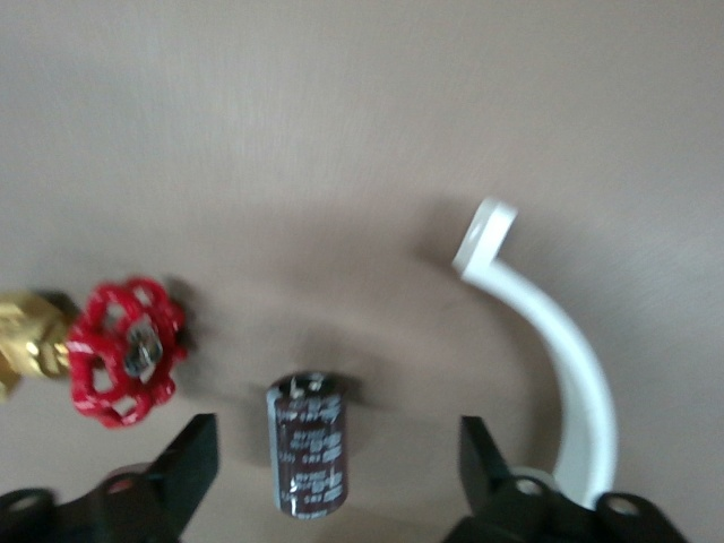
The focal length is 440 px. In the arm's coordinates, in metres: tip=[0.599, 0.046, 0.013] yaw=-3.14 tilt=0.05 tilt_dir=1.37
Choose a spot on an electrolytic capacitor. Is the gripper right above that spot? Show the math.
Electrolytic capacitor: at (307, 446)
Going straight down, the gripper lands at: (338, 441)
Error right in the image ≈ -0.011 m
Error up in the image ≈ 0.003 m
Image right, in the arm's axes = (cos(yaw), sin(yaw)) = (cos(-3.14), sin(-3.14)) = (-1.000, -0.002)
Image up, in the arm's axes = (-sin(yaw), cos(yaw)) = (0.002, -1.000)
Move = error right · image right + error up · image up = -0.011 · (-1.000, -0.002) + 0.003 · (0.002, -1.000) = (0.011, -0.003) m
New position = tip + move = (0.599, 0.046) + (0.011, -0.003) = (0.610, 0.043) m
Distance to move = √(0.011² + (-0.003)²) = 0.011 m
Lined up (within 0.02 m)? 0.011 < 0.02, so yes
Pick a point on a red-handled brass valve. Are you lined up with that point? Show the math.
Red-handled brass valve: at (119, 351)
Going straight down, the gripper lands at: (338, 441)
Error right in the image ≈ -0.066 m
Error up in the image ≈ 0.043 m
Image right, in the arm's axes = (cos(yaw), sin(yaw)) = (cos(-3.14), sin(-3.14)) = (-1.000, -0.002)
Image up, in the arm's axes = (-sin(yaw), cos(yaw)) = (0.002, -1.000)
Move = error right · image right + error up · image up = -0.066 · (-1.000, -0.002) + 0.043 · (0.002, -1.000) = (0.066, -0.043) m
New position = tip + move = (0.599, 0.046) + (0.066, -0.043) = (0.665, 0.003) m
Distance to move = √(0.066² + (-0.043)²) = 0.079 m
Lined up (within 0.02 m)? 0.079 ≥ 0.02, so no
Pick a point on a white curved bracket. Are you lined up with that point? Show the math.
White curved bracket: at (559, 351)
Going straight down, the gripper lands at: (338, 441)
Error right in the image ≈ 0.081 m
Error up in the image ≈ 0.034 m
Image right, in the arm's axes = (cos(yaw), sin(yaw)) = (cos(-3.14), sin(-3.14)) = (-1.000, -0.002)
Image up, in the arm's axes = (-sin(yaw), cos(yaw)) = (0.002, -1.000)
Move = error right · image right + error up · image up = 0.081 · (-1.000, -0.002) + 0.034 · (0.002, -1.000) = (-0.081, -0.034) m
New position = tip + move = (0.599, 0.046) + (-0.081, -0.034) = (0.518, 0.012) m
Distance to move = √((-0.081)² + (-0.034)²) = 0.088 m
Lined up (within 0.02 m)? 0.088 ≥ 0.02, so no
